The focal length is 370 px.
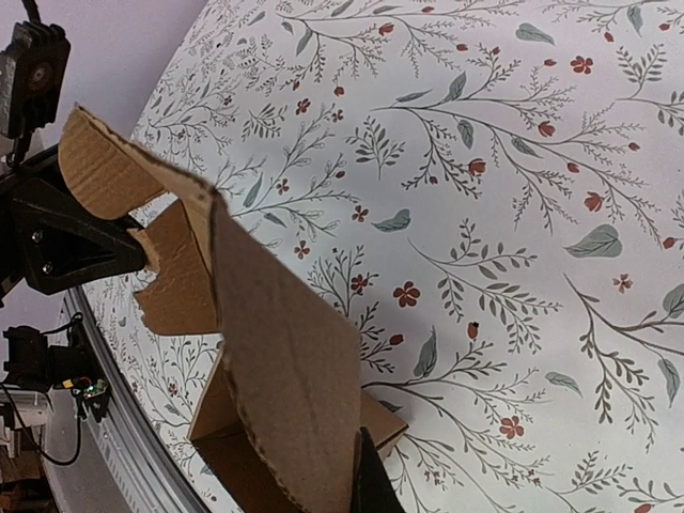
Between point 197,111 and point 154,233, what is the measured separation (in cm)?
34.8

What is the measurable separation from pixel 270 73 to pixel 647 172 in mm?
353

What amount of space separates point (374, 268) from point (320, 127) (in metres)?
0.14

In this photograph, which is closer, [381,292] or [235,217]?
[381,292]

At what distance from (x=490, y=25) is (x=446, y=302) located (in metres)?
0.21

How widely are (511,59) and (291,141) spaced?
7.70 inches

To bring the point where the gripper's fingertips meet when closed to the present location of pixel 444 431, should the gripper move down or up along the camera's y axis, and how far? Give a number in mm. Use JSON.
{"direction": "down", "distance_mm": 54}

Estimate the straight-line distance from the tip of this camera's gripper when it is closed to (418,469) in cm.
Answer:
14.1

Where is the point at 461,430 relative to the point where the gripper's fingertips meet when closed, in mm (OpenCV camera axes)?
(68, 51, 98)

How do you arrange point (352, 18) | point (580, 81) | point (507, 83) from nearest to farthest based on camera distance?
point (580, 81), point (507, 83), point (352, 18)

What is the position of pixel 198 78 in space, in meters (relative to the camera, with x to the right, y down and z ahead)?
(-0.203, -0.247, 0.444)

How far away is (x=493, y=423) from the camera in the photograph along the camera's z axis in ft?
0.60

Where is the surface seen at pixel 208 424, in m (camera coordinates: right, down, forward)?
(-0.088, 0.112, 0.211)

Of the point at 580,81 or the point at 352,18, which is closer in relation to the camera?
the point at 580,81

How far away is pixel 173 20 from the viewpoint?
53.3cm

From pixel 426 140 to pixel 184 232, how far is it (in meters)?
0.18

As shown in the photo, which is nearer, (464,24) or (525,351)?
(525,351)

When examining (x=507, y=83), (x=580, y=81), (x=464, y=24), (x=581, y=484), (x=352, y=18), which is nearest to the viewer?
(x=581, y=484)

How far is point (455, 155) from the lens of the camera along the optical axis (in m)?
0.23

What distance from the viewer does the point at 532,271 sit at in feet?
0.62

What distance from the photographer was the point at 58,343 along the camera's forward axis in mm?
568

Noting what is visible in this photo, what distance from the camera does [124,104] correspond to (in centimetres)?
54.2

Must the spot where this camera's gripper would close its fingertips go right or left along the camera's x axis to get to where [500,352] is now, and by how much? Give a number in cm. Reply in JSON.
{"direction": "right", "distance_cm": 8.9}

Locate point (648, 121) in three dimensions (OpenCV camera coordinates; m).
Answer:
(0.189, -0.082, 0.160)

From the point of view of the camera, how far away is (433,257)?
0.22 m

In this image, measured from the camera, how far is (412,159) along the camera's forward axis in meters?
0.24

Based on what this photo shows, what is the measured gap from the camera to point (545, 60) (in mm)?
202
